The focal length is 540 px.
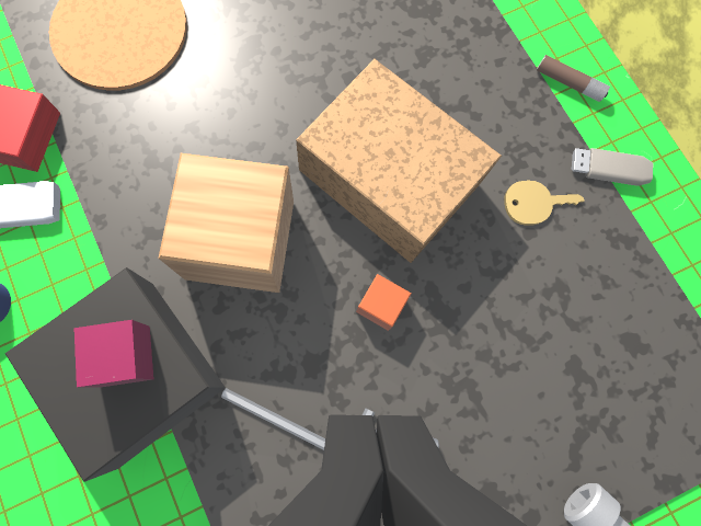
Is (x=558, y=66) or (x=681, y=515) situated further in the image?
(x=558, y=66)

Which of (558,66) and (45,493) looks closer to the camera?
(45,493)

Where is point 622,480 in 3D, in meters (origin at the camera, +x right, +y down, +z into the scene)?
(0.146, 0.118, 0.306)

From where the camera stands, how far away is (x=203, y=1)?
14.21 inches

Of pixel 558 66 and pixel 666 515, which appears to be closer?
pixel 666 515

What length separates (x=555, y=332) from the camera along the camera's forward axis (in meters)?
0.322

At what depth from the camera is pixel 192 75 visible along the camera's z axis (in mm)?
348

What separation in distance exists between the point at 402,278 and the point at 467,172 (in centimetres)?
7.2

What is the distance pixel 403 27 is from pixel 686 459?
305 mm

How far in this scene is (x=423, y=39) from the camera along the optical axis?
36.2 centimetres

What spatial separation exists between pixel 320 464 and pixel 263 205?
145 mm

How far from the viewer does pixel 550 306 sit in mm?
326

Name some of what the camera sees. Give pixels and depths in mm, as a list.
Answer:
- box (117, 409): 254 mm
- hex key (278, 419): 298 mm
- block (383, 302): 299 mm

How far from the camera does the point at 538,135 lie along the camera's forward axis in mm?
350

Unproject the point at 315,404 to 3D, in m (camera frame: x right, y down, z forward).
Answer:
(-0.020, 0.080, 0.305)

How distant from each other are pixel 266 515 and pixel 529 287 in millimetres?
197

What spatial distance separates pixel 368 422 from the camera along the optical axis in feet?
0.384

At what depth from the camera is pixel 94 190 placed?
12.88 inches
